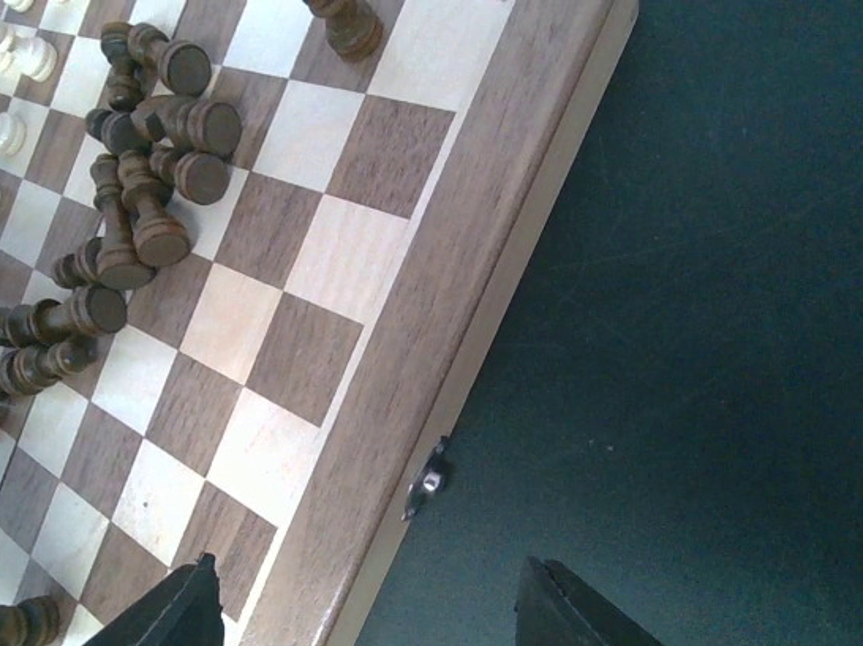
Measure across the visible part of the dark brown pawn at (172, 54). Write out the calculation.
Physical span: about 1.3 cm
Edge pixels: (156, 73), (184, 41)
Span in pixels = sqrt((184 - 156)^2 + (73 - 41)^2) = 43 px
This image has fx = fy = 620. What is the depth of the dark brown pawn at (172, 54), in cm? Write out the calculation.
Distance = focal length * physical span / span in pixels = 620 * 1.3 / 43 = 18.7 cm
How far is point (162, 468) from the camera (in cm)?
19.6
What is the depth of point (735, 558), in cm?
14.1
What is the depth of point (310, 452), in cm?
17.1
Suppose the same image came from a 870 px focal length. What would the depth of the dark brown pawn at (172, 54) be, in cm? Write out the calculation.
Distance = focal length * physical span / span in pixels = 870 * 1.3 / 43 = 26.3 cm
